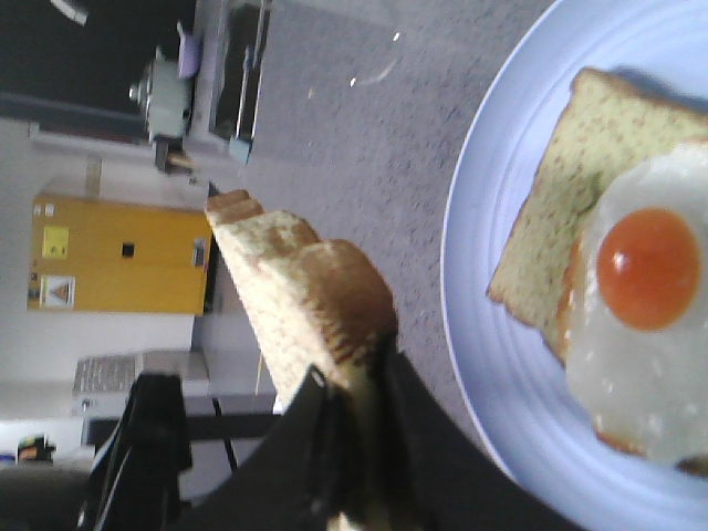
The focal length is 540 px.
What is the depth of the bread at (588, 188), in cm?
22.7
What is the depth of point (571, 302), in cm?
21.3
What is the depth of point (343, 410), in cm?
9.2
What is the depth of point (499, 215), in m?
0.297
